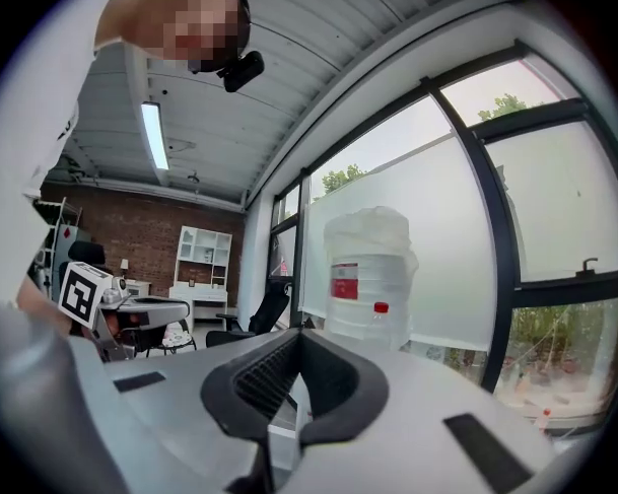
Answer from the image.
Prompt: So how far away from us is the jug seen at 369,276 in this picture?
Response: approx. 0.36 meters

Prompt: What's the camera depth reading for point 307,178?
Response: approx. 1.95 meters

Prompt: What's the camera's distance to point 414,334?
Response: approx. 0.72 meters

